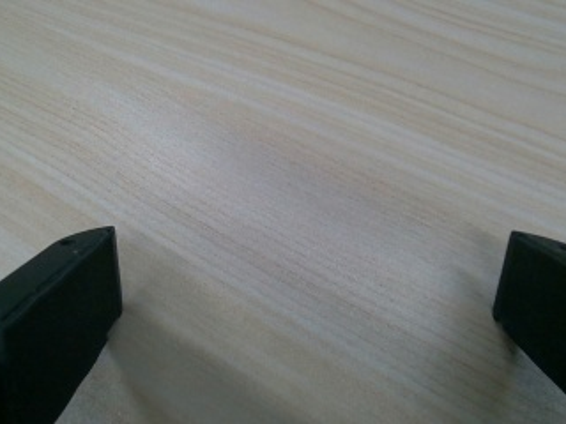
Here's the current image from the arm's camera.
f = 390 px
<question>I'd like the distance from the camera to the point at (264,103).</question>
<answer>Estimated at 0.128 metres.</answer>
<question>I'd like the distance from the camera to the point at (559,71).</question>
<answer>Estimated at 0.138 metres.</answer>
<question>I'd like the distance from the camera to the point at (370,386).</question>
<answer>Estimated at 0.092 metres.</answer>
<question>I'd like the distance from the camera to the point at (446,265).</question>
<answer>Estimated at 0.106 metres.</answer>
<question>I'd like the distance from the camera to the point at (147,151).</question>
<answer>Estimated at 0.119 metres.</answer>
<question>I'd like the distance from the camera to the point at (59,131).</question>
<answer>Estimated at 0.121 metres.</answer>
